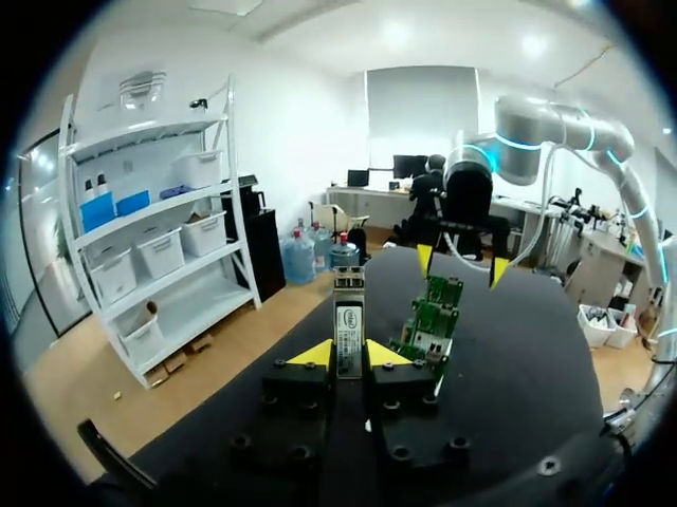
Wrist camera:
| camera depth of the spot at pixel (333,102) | 257.8 cm |
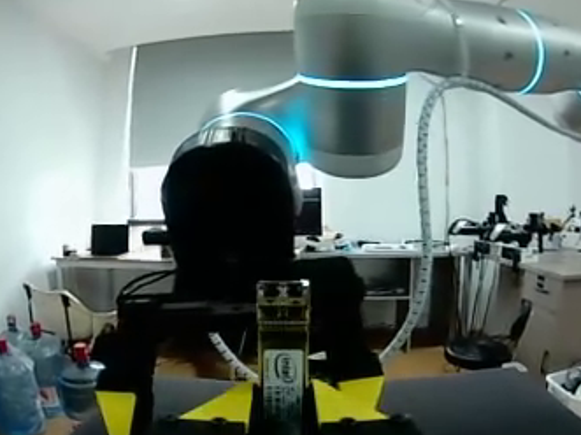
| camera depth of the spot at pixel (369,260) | 269.9 cm |
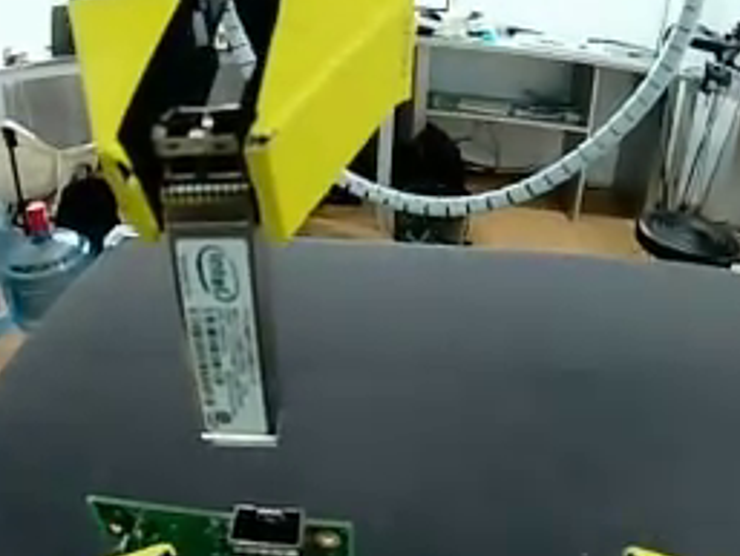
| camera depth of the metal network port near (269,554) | 12.2 cm |
